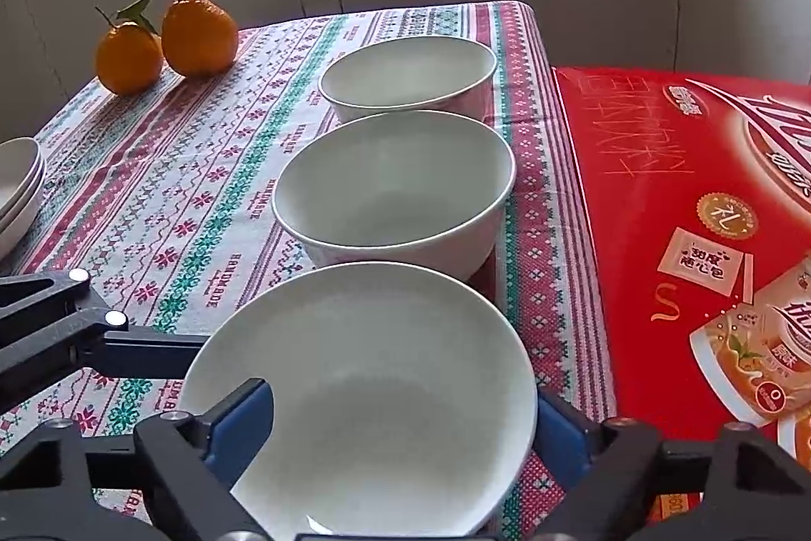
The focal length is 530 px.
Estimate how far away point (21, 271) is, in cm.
31.9
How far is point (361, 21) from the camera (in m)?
0.543
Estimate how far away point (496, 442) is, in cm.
13.5
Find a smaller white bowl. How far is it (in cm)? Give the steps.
Location: (407, 73)
Edge pixels: (319, 80), (491, 76)
Size in the image = sqrt((491 - 319)^2 + (80 - 76)^2) = 172 px
Actual size ≈ 10.7 cm
Distance from the camera = focal length * actual size / size in the image = 530 * 10.7 / 172 = 33.0 cm
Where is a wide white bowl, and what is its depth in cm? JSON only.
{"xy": [403, 386], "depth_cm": 16.7}
